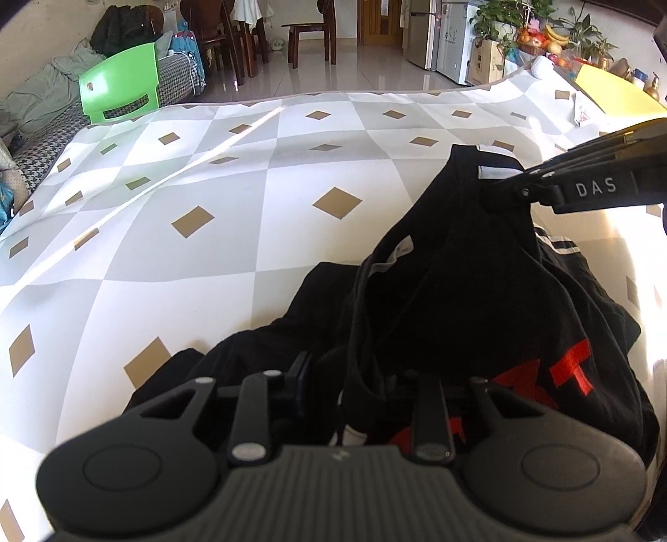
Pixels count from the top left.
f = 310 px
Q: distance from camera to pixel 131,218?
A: approx. 32.7 cm
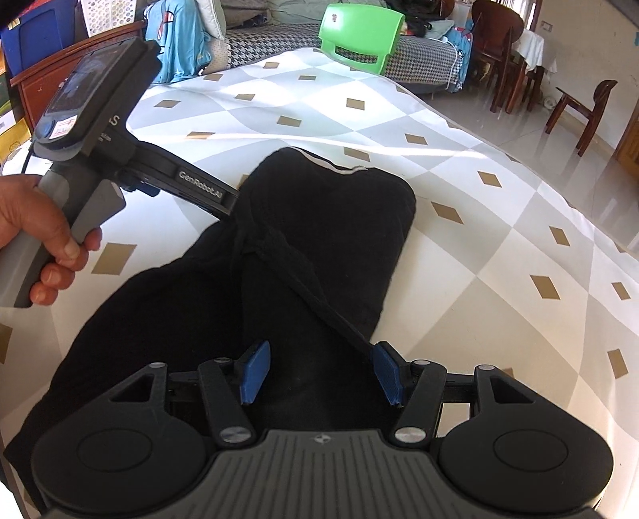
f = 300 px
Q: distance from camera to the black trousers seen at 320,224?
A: approx. 27.9 cm
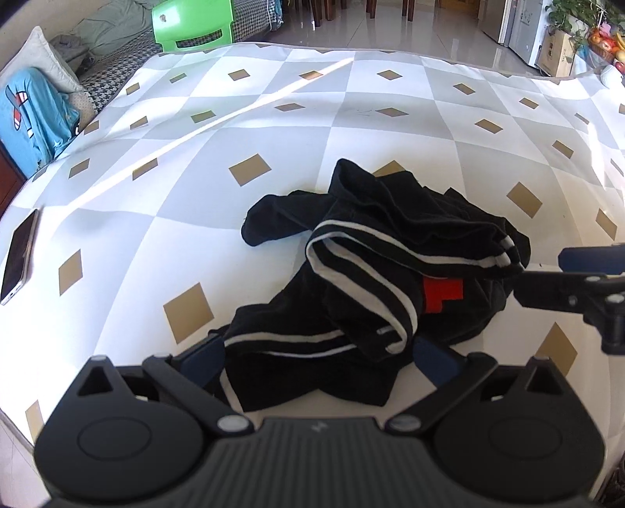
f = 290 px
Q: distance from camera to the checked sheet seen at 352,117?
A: approx. 38.3 cm
